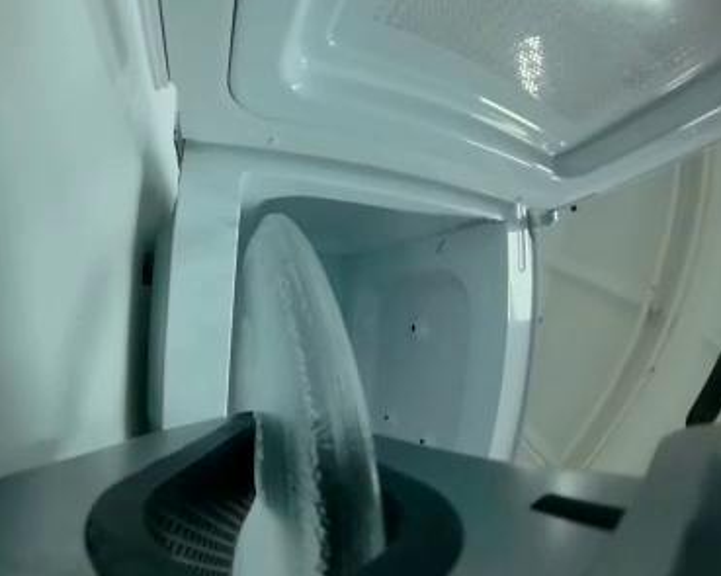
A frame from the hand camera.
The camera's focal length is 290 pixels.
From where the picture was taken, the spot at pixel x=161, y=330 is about 10 cm away.
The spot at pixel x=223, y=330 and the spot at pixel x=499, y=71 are 15 cm apart.
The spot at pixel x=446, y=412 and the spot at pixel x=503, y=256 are 13 cm apart.
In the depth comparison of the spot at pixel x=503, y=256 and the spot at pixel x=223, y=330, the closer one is the spot at pixel x=223, y=330.
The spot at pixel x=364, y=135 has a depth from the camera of 11 cm.
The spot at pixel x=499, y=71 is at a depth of 9 cm.
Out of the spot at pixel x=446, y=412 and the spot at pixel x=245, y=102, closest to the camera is the spot at pixel x=245, y=102.
